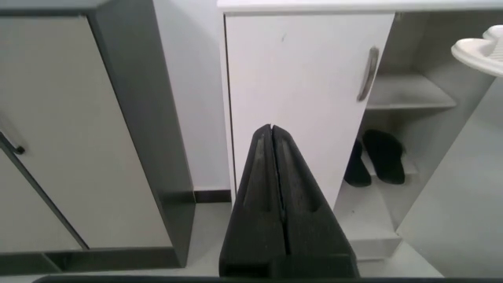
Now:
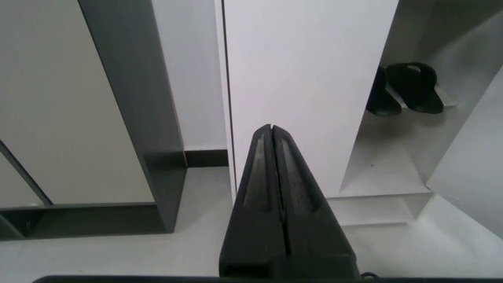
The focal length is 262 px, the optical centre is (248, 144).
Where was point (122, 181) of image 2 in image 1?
[146, 233]
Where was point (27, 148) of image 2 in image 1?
[74, 212]
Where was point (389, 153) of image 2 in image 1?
[368, 200]
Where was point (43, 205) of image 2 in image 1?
[81, 249]
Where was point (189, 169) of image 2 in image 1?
[197, 205]
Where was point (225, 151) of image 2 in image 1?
[228, 190]
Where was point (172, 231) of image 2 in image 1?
[185, 265]
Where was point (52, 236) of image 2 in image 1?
[84, 269]
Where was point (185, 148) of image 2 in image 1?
[194, 188]
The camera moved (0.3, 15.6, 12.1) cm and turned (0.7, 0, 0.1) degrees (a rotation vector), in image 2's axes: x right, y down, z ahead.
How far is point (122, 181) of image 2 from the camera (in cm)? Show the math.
Match in image 1: (146, 233)
Lens distortion: small
With the camera's turn undone = (146, 233) rotated by (-0.7, 0, -0.1) degrees = (146, 237)
Parallax in y = 237 - 181 = 56 px
Pixels from centre = 237 - 144 = 93 px
Depth = (focal length · move down - pixels from centre · move ahead) / parallax = (262 · 15.6 - 93 · 12.1) / 56 = (4087.2 - 1125.3) / 56 = 2961.9 / 56 = 52.9 cm
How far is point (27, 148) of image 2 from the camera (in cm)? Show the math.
Match in image 1: (74, 212)
Lens distortion: small
With the camera's turn undone = (74, 212) rotated by (-0.7, 0, -0.1) degrees = (74, 216)
Parallax in y = 216 - 148 = 68 px
Pixels from centre = 216 - 144 = 72 px
Depth = (focal length · move down - pixels from centre · move ahead) / parallax = (262 · 15.6 - 72 · 12.1) / 68 = (4087.2 - 871.2) / 68 = 3216 / 68 = 47.3 cm
